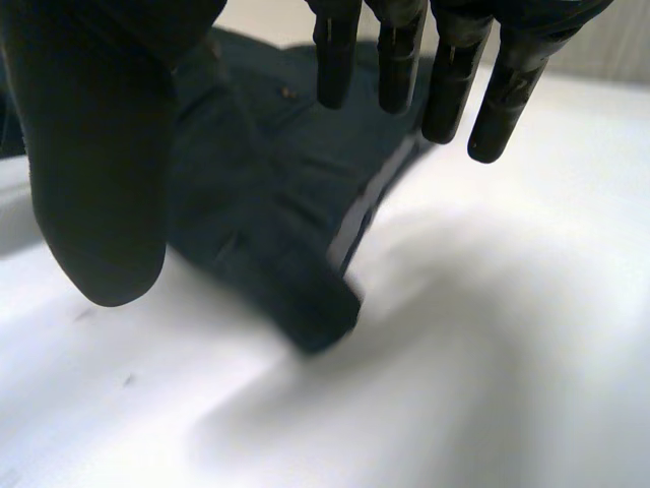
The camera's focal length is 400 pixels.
Check whether the point at (646, 116) lies at a greater depth than the point at (293, 27).
1) No
2) Yes
1
What distance separates the point at (393, 200) from the camera?
1) 43.0 centimeters
2) 28.8 centimeters
1
I need to know if the point at (573, 96) is closer than 23 centimeters to the camera.
1) Yes
2) No
2
Camera-to-point at (577, 47) range?
1) 56.7 centimeters
2) 453.5 centimeters
3) 226.8 centimeters
4) 113.5 centimeters
1
Estimate, in the real 3D scene, the distance from the point at (293, 27) to the point at (577, 47).
1) 51.9 centimeters
2) 16.1 centimeters
3) 28.9 centimeters
4) 8.9 centimeters
1
